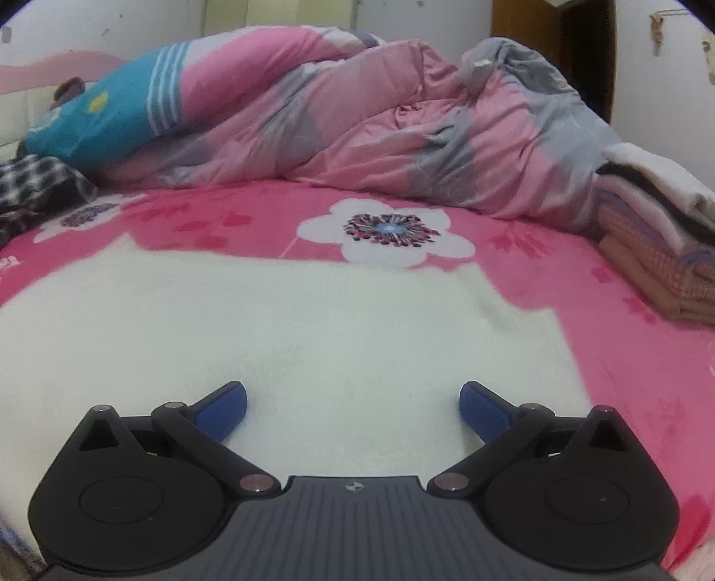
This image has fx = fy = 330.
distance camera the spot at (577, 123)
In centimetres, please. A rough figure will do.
About 53 cm.

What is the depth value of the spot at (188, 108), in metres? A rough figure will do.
About 0.53 m.

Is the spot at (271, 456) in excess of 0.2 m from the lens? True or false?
False.

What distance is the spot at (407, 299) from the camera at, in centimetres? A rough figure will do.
About 22 cm.

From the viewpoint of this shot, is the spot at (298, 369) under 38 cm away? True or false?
True.

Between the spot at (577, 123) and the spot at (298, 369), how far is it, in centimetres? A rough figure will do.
About 78 cm.

